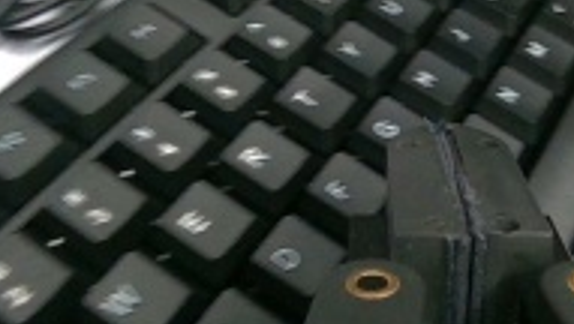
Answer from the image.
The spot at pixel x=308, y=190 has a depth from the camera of 138mm.
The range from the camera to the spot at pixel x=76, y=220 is 131mm.
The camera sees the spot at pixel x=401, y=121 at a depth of 148mm.
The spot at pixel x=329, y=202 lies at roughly 136mm from the camera.
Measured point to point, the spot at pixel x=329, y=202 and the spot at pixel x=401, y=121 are 27mm apart.
